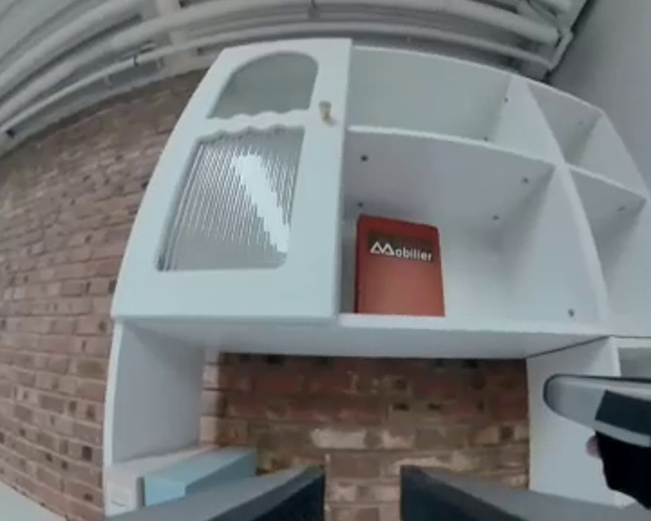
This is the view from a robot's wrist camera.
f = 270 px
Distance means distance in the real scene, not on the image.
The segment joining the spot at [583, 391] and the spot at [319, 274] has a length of 0.267 m.
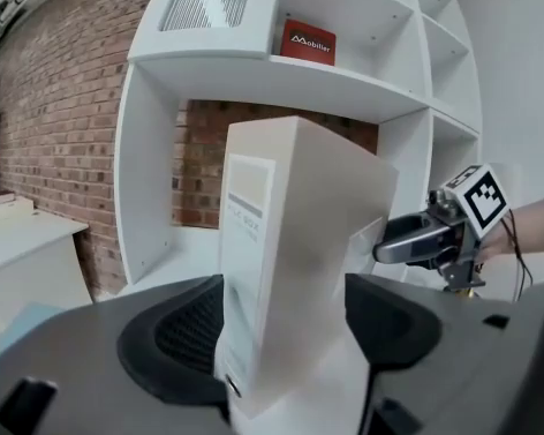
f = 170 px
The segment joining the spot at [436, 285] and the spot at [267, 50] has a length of 0.772 m.
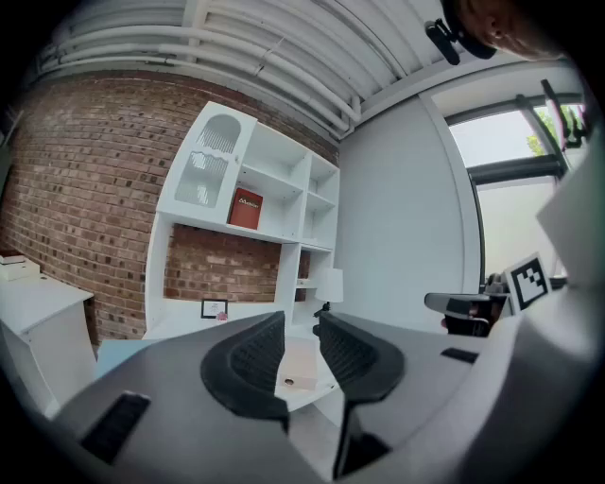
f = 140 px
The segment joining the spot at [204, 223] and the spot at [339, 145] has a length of 1.796 m.
